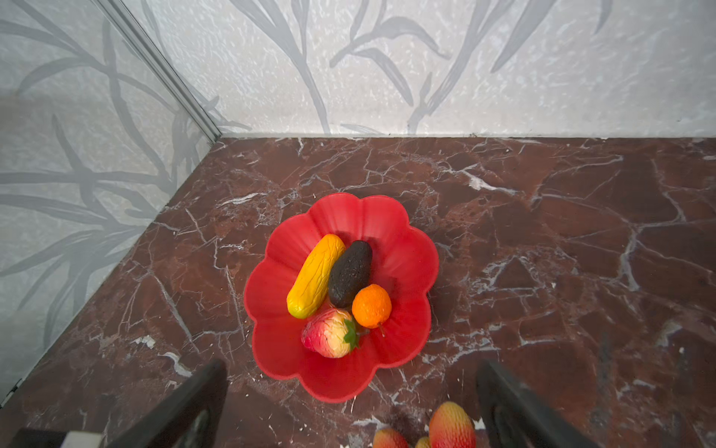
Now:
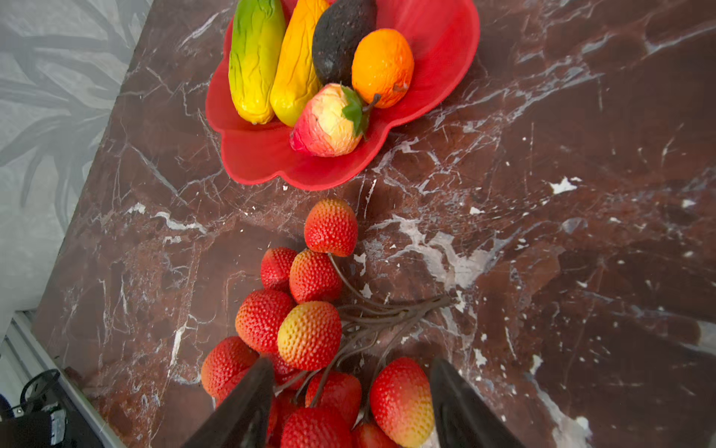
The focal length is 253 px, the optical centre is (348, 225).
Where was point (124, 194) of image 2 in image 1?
[135, 321]
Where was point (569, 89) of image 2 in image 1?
[482, 352]
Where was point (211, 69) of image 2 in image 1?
[244, 236]
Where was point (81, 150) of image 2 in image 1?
[97, 259]
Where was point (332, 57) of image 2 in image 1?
[341, 294]
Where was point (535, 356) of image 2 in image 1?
out of view
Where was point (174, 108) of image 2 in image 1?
[204, 256]
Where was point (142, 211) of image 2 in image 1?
[151, 345]
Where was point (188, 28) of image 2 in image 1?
[230, 193]
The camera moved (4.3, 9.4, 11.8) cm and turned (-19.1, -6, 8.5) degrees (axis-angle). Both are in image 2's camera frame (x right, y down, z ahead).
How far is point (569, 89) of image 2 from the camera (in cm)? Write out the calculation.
In image 1: (482, 352)
Lens distortion: small, but non-square pixels can throw off triangulation
Depth ≈ 16.5 cm
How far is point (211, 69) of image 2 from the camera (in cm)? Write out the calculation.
In image 1: (244, 236)
Lens distortion: small, but non-square pixels can throw off triangulation
Depth ≈ 36.4 cm
